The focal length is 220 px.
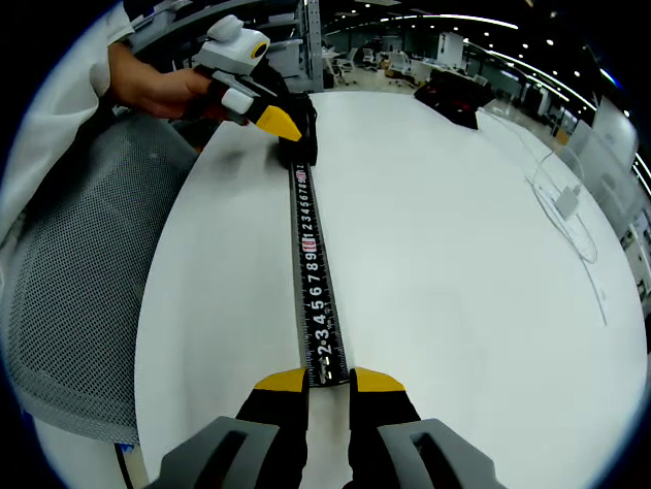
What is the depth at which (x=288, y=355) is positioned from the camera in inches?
5.10

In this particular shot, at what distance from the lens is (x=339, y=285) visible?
0.16 m

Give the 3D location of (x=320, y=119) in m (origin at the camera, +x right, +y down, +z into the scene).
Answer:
(-0.010, -0.221, 0.339)

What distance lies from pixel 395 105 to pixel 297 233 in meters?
0.43

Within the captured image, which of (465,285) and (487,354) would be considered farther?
(465,285)

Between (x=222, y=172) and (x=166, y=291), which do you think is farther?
(x=222, y=172)

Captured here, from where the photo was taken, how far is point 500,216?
20.3cm

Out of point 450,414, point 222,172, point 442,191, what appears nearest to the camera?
point 450,414

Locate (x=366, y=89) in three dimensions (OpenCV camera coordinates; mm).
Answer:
(592, -2330, 2619)

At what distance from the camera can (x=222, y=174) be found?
0.25 metres

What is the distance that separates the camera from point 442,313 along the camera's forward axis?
5.60 inches

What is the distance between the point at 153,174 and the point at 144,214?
6.9cm

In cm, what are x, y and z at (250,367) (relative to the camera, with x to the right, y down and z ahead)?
(-5.1, 8.2, 12.4)

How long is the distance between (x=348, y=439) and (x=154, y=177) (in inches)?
14.80

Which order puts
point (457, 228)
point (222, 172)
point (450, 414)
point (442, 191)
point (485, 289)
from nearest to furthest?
point (450, 414)
point (485, 289)
point (457, 228)
point (442, 191)
point (222, 172)

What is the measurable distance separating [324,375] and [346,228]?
4.83 inches

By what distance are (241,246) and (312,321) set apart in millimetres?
98

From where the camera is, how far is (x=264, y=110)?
0.20 m

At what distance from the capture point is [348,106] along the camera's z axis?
0.39 m

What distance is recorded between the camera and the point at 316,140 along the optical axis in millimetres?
233

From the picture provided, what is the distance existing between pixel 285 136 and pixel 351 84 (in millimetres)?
3613

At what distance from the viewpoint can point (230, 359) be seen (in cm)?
12.7

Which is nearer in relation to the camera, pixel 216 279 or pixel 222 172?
pixel 216 279
